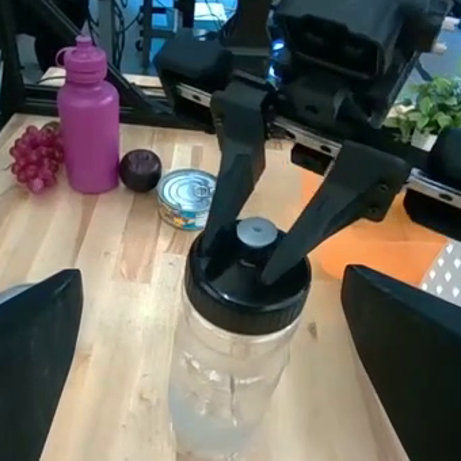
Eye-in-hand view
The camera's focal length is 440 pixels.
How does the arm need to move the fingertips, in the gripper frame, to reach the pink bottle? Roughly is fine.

12 cm to the left / 0 cm up / 42 cm forward

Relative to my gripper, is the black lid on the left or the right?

Right

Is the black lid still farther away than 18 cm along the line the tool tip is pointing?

No

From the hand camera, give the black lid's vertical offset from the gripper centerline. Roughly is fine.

6 cm down

